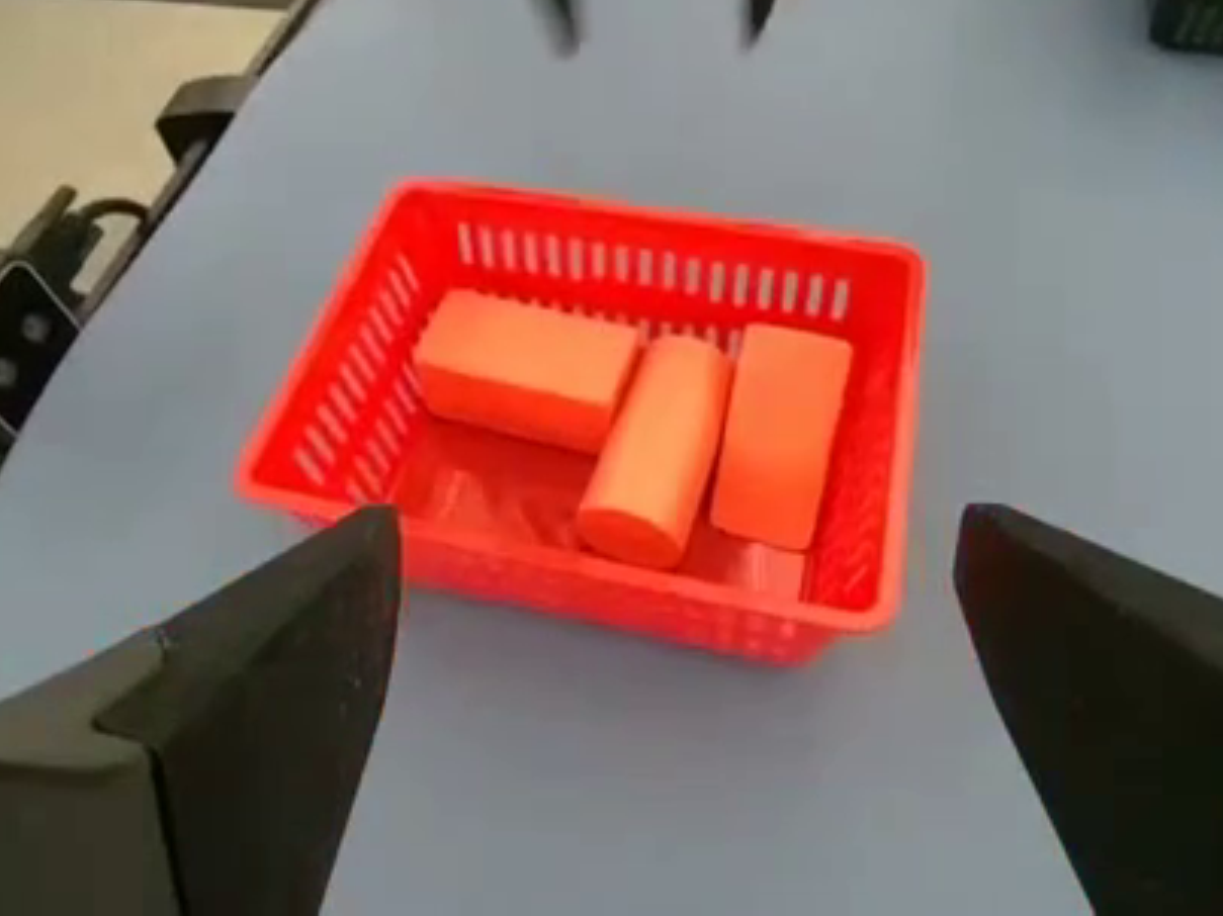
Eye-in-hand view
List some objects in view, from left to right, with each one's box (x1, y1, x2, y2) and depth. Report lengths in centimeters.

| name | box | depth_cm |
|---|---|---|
| red plastic basket | [237, 182, 926, 664] | 27.6 |
| orange rectangular block | [413, 291, 640, 452] | 26.8 |
| orange cylinder | [577, 337, 731, 570] | 24.6 |
| orange rectangular block | [710, 325, 853, 549] | 25.4 |

